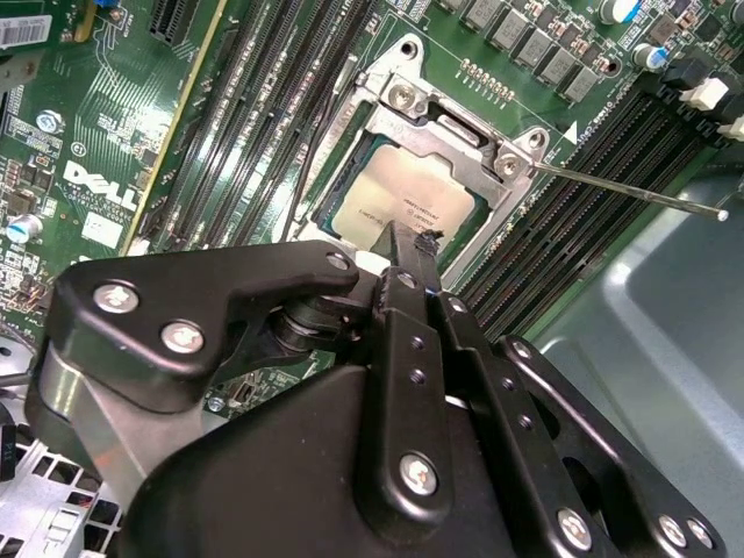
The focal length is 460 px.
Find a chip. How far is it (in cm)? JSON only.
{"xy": [401, 186], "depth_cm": 16.5}
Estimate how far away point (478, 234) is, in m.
0.181
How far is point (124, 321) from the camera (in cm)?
6.5
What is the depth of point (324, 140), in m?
0.162
